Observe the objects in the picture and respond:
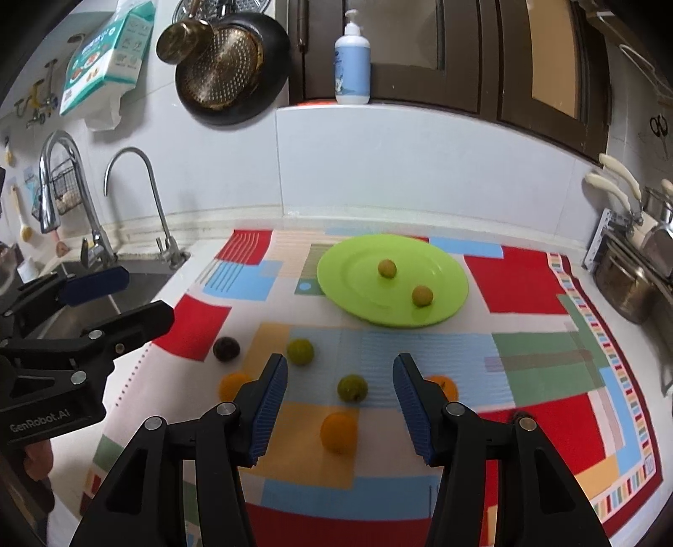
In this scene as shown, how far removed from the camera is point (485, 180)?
386mm

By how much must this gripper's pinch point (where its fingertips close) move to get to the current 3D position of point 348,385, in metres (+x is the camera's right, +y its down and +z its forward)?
(0.007, 0.048, 0.089)

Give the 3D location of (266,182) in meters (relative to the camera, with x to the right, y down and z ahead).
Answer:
(-0.136, -0.197, 0.437)

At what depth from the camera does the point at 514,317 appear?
0.31 metres

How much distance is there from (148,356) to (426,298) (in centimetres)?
35.2

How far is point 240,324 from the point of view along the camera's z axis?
307 millimetres

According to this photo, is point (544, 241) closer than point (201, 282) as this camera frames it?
No

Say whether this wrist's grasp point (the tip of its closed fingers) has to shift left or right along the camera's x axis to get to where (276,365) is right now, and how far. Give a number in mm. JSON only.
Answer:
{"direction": "left", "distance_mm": 28}

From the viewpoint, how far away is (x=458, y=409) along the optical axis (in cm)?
7.3

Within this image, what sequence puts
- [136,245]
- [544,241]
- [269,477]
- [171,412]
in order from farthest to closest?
[136,245]
[544,241]
[171,412]
[269,477]

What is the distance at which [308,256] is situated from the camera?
16.92 inches

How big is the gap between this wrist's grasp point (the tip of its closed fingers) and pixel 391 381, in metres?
0.14

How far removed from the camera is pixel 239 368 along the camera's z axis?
0.835 feet

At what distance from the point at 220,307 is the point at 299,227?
21.7 cm

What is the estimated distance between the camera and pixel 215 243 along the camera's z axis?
1.594 ft

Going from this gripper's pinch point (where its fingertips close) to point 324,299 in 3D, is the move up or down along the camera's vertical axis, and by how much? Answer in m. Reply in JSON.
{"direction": "up", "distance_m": 0.023}

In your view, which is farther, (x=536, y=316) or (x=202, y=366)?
(x=536, y=316)

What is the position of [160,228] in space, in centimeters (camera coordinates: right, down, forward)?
(-42.4, -14.4, 49.3)

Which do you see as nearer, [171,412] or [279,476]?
[279,476]

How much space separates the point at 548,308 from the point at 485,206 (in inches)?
8.65

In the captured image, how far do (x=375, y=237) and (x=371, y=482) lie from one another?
0.37 meters

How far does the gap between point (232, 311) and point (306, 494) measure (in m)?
0.24

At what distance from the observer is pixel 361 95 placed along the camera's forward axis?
336 millimetres

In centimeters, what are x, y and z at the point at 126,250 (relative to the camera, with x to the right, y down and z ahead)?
(-55.7, -10.3, 50.1)

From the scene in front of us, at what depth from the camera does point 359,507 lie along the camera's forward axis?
0.487 ft

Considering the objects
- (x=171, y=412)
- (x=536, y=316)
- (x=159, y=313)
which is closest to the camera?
(x=159, y=313)

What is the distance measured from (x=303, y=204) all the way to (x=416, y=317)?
296 millimetres
